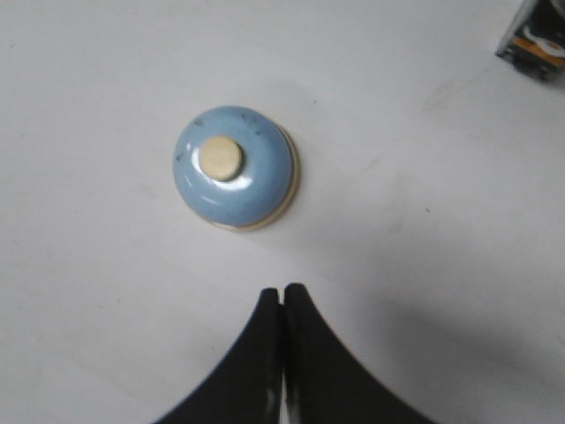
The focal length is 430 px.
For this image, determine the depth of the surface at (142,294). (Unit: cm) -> 23.8 cm
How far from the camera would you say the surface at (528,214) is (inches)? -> 8.8 in
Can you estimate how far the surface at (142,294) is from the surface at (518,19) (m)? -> 0.234 m
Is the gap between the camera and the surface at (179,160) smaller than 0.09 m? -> no
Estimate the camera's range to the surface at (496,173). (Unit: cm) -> 22.6 cm
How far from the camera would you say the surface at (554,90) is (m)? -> 0.225 m
